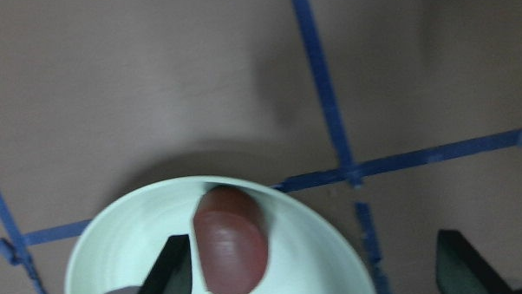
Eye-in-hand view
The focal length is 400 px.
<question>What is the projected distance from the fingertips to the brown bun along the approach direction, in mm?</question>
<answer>53 millimetres.</answer>
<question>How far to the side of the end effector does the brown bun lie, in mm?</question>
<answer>Left: 39 millimetres.</answer>
